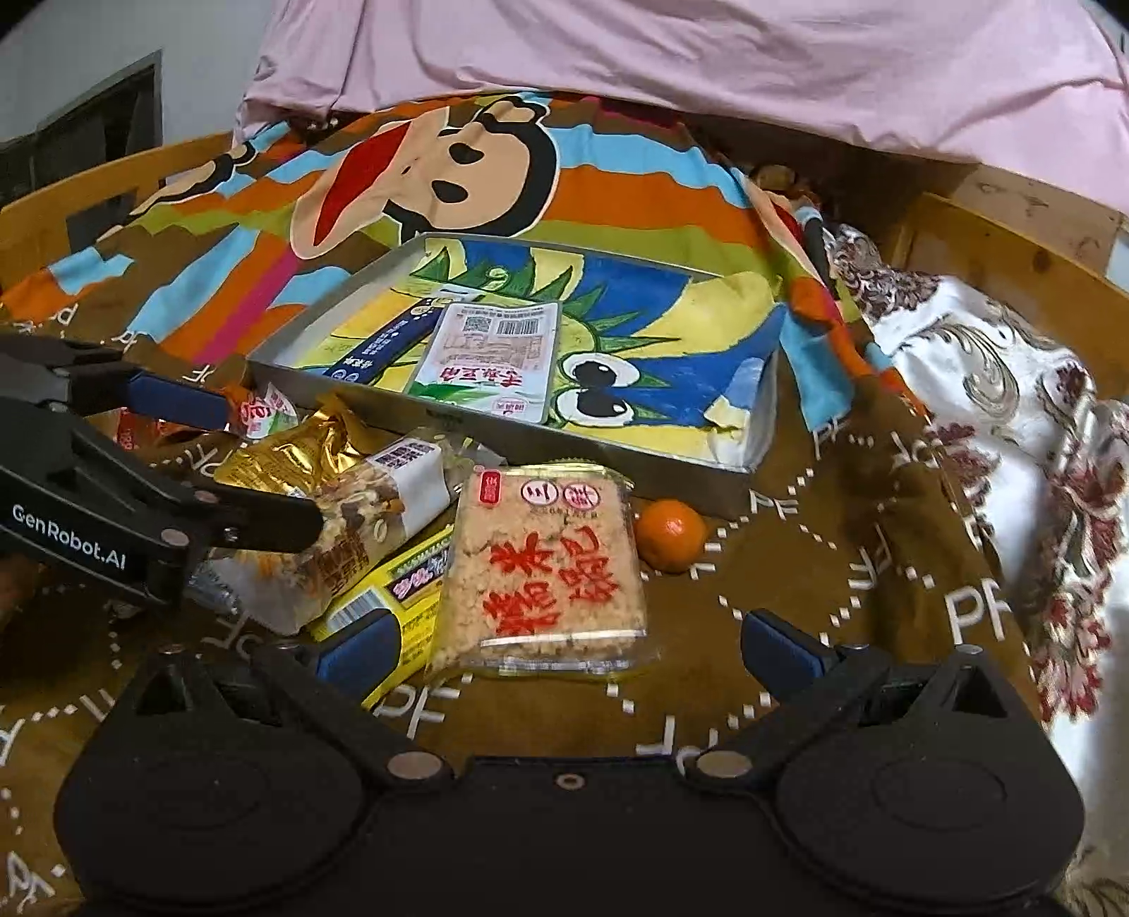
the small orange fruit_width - 3.2 centimetres.
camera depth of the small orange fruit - 22.8 centimetres.
